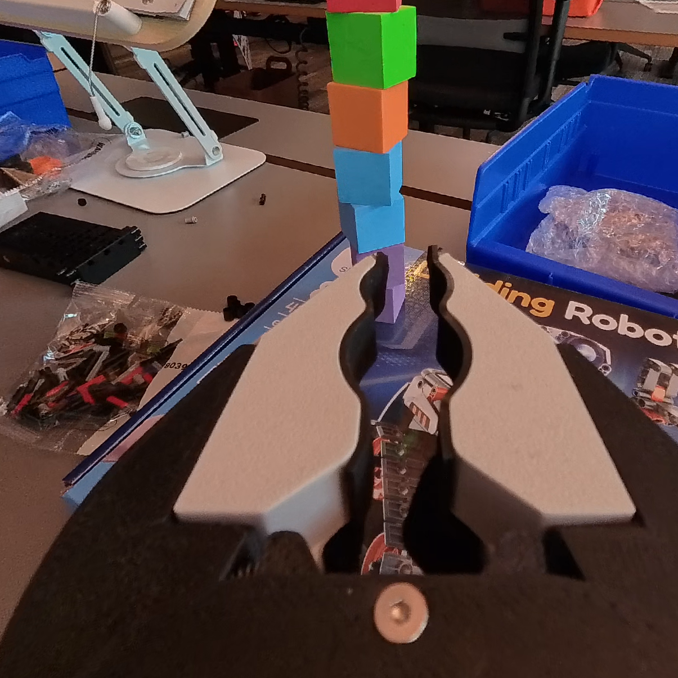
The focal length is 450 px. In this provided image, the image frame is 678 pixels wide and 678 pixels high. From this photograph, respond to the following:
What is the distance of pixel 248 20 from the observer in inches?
78.69

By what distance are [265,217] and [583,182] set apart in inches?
13.74

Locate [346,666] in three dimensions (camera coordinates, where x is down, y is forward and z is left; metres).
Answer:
(0.032, 0.049, -0.001)

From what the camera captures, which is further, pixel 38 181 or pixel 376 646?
pixel 38 181

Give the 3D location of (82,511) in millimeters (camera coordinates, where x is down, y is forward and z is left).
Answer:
(23, 71, 34)

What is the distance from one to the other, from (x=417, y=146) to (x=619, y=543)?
587mm

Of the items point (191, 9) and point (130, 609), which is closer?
point (130, 609)

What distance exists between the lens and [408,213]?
448 millimetres

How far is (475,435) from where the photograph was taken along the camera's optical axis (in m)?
0.07

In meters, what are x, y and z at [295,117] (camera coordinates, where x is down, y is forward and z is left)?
(-0.338, 0.673, 0.060)

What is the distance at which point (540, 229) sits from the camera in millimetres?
328

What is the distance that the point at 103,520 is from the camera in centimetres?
7.0

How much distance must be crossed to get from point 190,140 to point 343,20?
0.52 m

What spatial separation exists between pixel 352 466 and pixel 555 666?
36mm

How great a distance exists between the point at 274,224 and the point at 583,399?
41.2 cm

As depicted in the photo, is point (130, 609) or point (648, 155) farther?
point (648, 155)

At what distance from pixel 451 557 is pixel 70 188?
567 millimetres

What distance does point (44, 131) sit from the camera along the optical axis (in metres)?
0.56

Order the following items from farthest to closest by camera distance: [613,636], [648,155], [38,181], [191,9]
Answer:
[38,181] → [648,155] → [191,9] → [613,636]

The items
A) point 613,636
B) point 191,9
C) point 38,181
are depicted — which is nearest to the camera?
point 613,636

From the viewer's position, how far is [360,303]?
0.10 metres

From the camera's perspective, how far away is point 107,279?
416 millimetres

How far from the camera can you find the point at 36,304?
398 mm
